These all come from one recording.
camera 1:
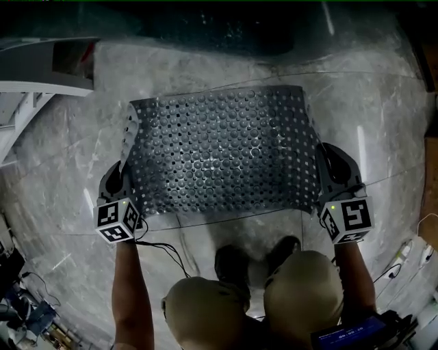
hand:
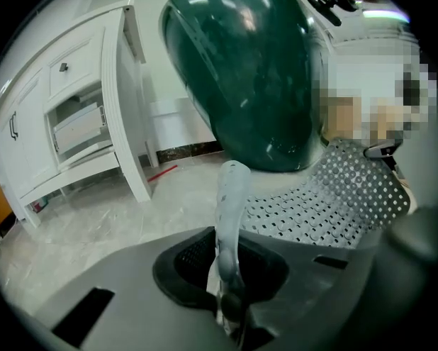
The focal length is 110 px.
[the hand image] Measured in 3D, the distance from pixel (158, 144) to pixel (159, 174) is 0.242 m.
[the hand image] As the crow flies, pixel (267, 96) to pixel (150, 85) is 0.956 m.
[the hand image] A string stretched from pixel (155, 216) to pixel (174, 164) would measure 0.425 m.
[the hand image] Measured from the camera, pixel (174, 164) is 0.636 m away.
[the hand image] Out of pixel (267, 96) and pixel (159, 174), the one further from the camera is pixel (159, 174).
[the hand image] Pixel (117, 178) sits 0.539 m from the camera.
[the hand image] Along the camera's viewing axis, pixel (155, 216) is 0.267 m out.
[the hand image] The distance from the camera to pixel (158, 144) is 0.627 m.
